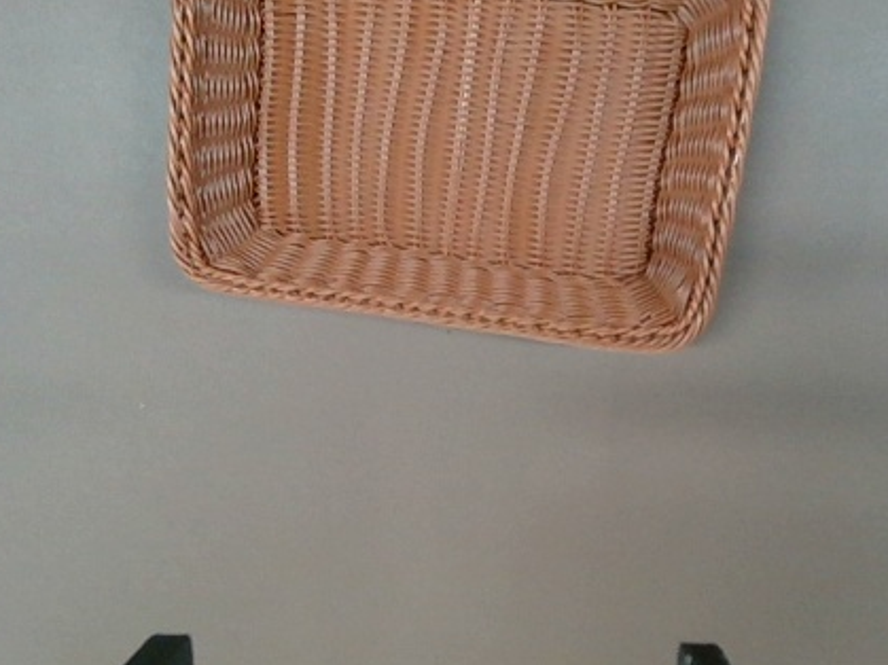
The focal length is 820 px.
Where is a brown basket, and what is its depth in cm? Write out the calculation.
Pixel: (460, 109)
Edges: (172, 70), (743, 150)
Size in pixels = √((743 − 172)² + (150 − 70)²) = 577 px
Physical size ≈ 34.3 cm
Depth = focal length × physical size / size in pixels = 820 × 34.3 / 577 = 48.7 cm
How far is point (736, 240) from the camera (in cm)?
55.9
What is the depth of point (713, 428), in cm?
59.5
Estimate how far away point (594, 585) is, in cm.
63.3
